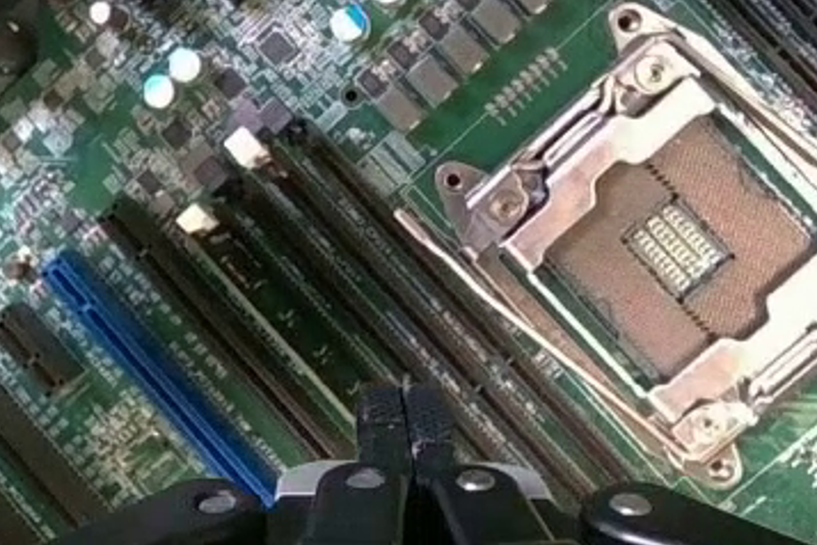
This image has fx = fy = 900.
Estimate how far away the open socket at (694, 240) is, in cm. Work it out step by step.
Physical size ≈ 7.6 cm
Edges: (573, 369), (800, 130)
Size in pixels = √((800 − 573)² + (369 − 130)²) = 330 px
Depth = focal length × physical size ÷ size in pixels = 900 × 7.6 ÷ 330 = 20.7 cm
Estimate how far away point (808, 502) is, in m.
0.212
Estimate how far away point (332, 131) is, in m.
0.224
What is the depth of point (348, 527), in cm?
9.8
